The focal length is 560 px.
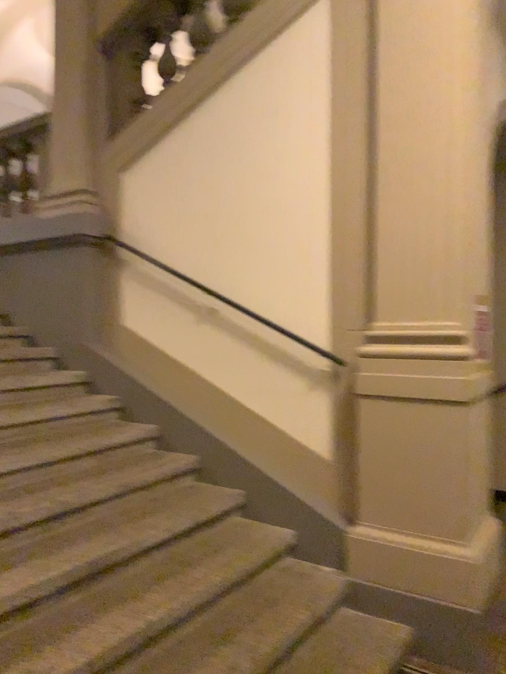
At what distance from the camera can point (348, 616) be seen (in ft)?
8.40

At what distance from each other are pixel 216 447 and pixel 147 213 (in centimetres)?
162

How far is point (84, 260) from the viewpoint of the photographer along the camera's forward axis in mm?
3959

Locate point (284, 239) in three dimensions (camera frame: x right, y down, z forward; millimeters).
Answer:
(184, -508, 3164)

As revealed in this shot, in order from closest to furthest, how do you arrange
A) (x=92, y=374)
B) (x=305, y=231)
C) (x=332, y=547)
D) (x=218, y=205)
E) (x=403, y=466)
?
(x=403, y=466) < (x=332, y=547) < (x=305, y=231) < (x=218, y=205) < (x=92, y=374)

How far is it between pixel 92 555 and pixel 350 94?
8.14ft

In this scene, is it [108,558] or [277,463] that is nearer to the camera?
[108,558]

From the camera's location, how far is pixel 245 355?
3.32 metres

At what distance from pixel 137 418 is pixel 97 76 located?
96.0 inches

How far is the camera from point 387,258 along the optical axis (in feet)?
9.08

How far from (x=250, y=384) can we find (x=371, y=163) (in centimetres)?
140

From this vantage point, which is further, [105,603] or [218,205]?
[218,205]

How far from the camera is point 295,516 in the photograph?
2.96 m

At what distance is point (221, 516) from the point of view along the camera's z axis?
2924 millimetres

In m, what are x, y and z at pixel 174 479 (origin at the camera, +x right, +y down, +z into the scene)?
(-0.42, 0.81, 3.05)

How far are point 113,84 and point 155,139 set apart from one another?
0.61 m

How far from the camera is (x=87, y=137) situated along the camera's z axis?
400 cm

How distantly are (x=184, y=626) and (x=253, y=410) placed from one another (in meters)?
1.33

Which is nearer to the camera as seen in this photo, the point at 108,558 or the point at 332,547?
the point at 108,558

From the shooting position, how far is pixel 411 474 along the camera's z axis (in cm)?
259

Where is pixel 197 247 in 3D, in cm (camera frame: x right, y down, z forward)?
(-34, -51, 350)

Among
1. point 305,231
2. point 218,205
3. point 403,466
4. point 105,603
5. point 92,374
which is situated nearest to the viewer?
point 105,603

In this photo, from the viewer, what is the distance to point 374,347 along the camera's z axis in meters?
2.70
